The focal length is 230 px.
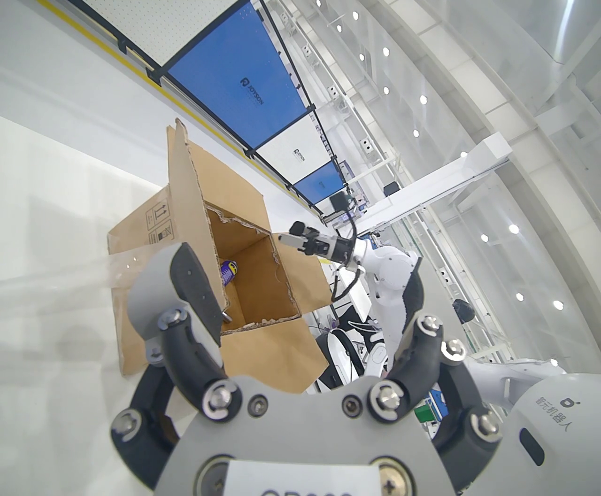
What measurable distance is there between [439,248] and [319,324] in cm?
599.3

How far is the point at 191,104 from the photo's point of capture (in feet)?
7.429

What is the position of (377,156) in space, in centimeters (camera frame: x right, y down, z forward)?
(214.4, -275.7, 667.1)

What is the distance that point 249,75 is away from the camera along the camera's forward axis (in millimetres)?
2230

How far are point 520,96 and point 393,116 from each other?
341.6 cm

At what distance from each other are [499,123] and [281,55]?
15.749 feet

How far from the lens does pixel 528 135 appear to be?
4.155 m

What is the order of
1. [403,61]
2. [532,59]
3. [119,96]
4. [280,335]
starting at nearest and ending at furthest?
[280,335] → [119,96] → [532,59] → [403,61]

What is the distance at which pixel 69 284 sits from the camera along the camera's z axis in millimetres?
291

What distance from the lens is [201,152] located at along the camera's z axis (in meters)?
0.425

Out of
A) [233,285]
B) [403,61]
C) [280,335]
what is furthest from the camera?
[403,61]

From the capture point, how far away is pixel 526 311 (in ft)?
18.501

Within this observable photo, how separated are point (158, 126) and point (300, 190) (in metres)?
3.109

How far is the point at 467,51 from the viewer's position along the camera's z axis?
445.3 centimetres

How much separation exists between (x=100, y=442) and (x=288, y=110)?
128.11 inches

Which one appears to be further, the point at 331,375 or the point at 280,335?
the point at 331,375

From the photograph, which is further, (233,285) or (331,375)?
(331,375)

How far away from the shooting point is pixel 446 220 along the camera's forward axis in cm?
678.8

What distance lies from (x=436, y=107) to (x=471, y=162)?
5.549ft

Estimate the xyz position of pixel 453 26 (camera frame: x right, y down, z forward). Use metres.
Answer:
(3.161, -4.776, 4.331)

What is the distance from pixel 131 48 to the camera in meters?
1.630

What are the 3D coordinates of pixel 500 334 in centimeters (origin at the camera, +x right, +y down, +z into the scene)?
(534.2, 239.0, 587.9)

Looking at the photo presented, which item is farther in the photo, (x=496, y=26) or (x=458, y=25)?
(x=458, y=25)
